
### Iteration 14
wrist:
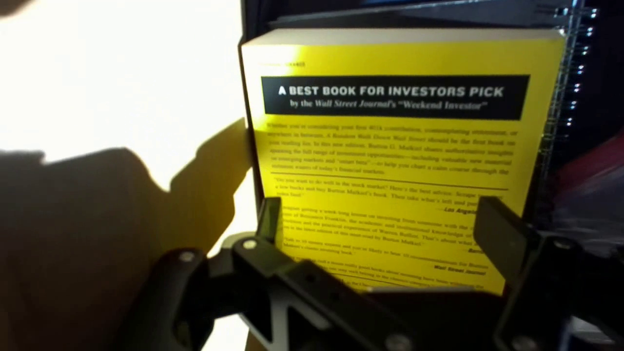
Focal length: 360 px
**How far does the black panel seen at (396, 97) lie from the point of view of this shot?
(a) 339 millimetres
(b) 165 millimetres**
b

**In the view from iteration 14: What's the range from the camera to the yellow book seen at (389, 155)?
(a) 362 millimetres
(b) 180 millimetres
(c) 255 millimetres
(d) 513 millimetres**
b


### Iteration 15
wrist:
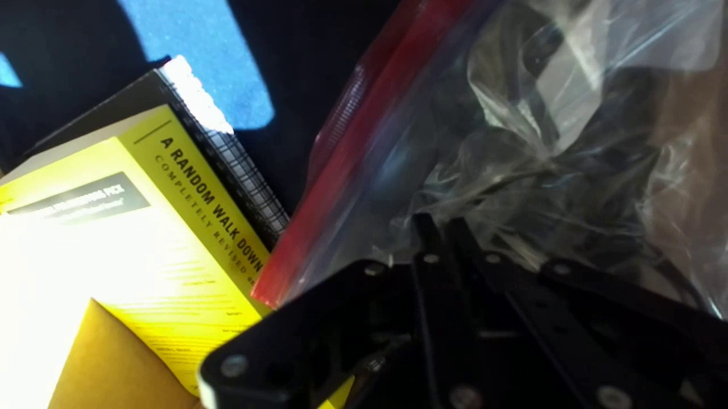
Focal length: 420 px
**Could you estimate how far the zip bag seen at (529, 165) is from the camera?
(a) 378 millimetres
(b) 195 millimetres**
b


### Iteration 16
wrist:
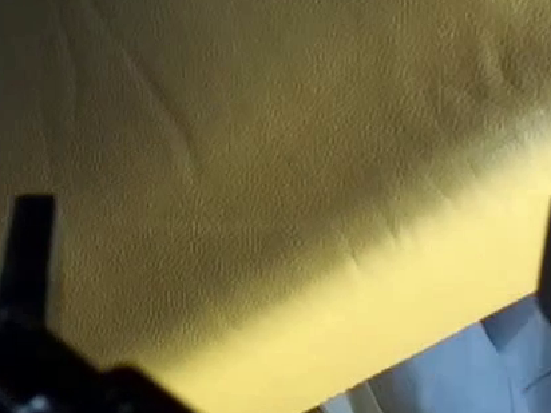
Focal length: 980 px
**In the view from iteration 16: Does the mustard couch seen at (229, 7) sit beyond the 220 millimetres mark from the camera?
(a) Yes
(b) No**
a

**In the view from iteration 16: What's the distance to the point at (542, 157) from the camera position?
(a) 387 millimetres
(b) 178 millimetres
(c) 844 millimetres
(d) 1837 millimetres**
a

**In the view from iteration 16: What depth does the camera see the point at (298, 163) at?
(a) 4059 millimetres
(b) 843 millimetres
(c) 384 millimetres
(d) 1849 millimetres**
c

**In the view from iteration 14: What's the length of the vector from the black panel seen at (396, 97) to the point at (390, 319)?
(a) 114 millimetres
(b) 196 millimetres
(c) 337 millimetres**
a

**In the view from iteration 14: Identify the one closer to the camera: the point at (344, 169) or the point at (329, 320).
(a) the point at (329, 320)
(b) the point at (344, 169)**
a

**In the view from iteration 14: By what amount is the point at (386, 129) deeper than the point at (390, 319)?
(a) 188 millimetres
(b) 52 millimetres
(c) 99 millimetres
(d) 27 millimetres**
c

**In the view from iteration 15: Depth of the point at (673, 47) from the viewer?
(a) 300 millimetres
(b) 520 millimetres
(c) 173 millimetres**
c

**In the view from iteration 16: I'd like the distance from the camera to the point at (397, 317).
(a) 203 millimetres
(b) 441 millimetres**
b

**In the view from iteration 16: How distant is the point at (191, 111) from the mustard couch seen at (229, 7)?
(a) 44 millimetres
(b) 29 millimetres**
a

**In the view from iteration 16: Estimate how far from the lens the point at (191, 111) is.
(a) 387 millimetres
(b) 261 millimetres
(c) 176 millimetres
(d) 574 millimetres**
a

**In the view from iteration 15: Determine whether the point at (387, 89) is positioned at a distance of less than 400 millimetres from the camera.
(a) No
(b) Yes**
b

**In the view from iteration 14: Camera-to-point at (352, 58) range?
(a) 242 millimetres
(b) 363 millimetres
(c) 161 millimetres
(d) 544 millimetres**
c

